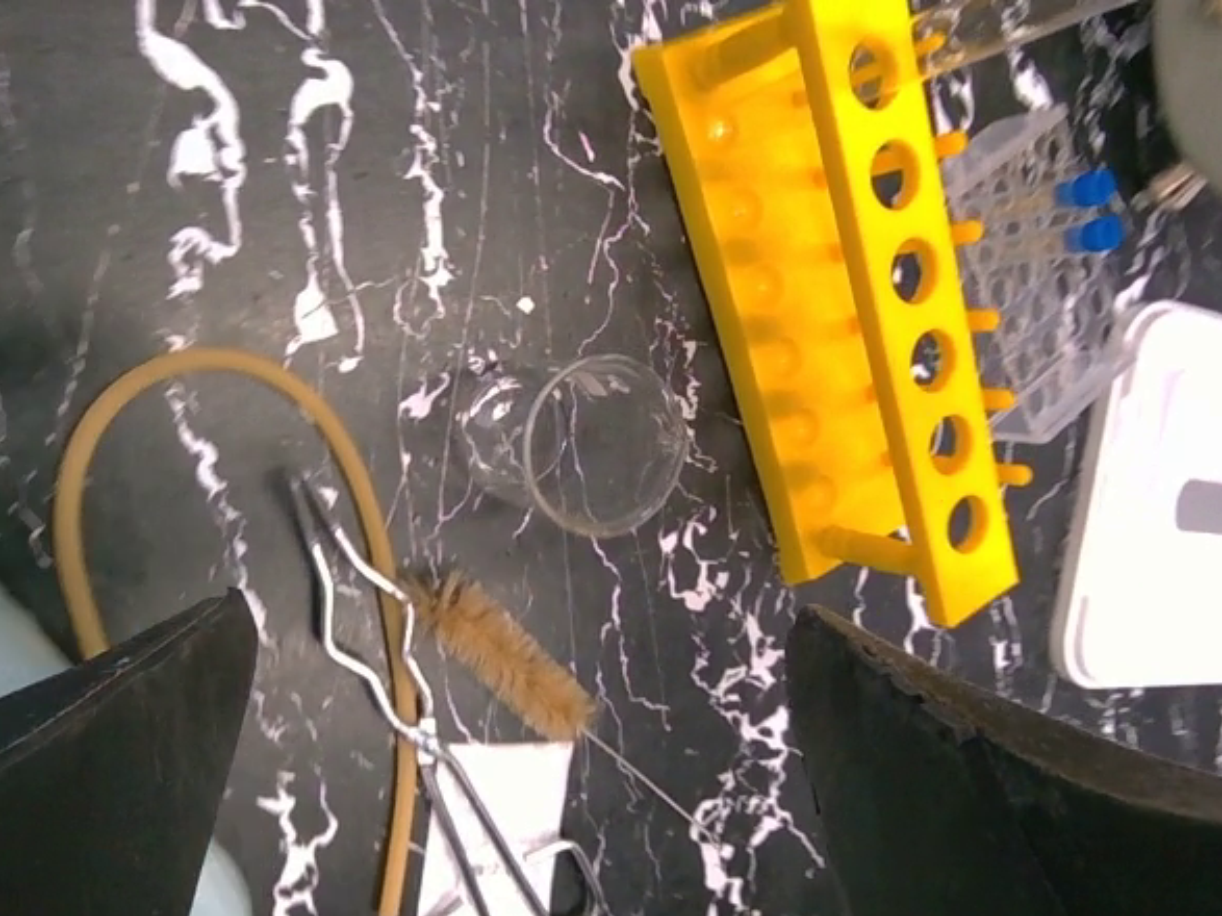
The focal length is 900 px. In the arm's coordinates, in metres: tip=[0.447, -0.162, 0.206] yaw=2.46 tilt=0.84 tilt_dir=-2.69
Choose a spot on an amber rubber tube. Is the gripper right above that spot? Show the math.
Amber rubber tube: at (209, 359)
Spot straight below the gripper: (291, 493)
Gap right in the picture ≈ -0.026 m
Gap up in the picture ≈ 0.047 m
Picture right, in the arm's axes = (cos(yaw), sin(yaw)) = (cos(2.46), sin(2.46)) = (-0.777, 0.630)
Picture up, in the arm's axes = (-sin(yaw), cos(yaw)) = (-0.630, -0.777)
Move = gap right × picture right + gap up × picture up = -0.026 × (-0.777, 0.630) + 0.047 × (-0.630, -0.777) = (-0.009, -0.053) m
Target = tip + move = (0.447, -0.162) + (-0.009, -0.053) = (0.438, -0.215) m
Length of the move = √((-0.009)² + (-0.053)²) = 0.054 m
Lined up (within 0.02 m)? 0.054 ≥ 0.02, so no
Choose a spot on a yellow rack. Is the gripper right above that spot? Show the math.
Yellow rack: at (902, 469)
Spot straight below the gripper: (291, 493)
Gap right in the picture ≈ 0.194 m
Gap up in the picture ≈ 0.010 m
Picture right, in the arm's axes = (cos(yaw), sin(yaw)) = (cos(2.46), sin(2.46)) = (-0.777, 0.630)
Picture up, in the arm's axes = (-sin(yaw), cos(yaw)) = (-0.630, -0.777)
Move = gap right × picture right + gap up × picture up = 0.194 × (-0.777, 0.630) + 0.010 × (-0.630, -0.777) = (-0.157, 0.114) m
Target = tip + move = (0.447, -0.162) + (-0.157, 0.114) = (0.290, -0.048) m
Length of the move = √((-0.157)² + 0.114²) = 0.194 m
Lined up (within 0.02 m)? 0.194 ≥ 0.02, so no
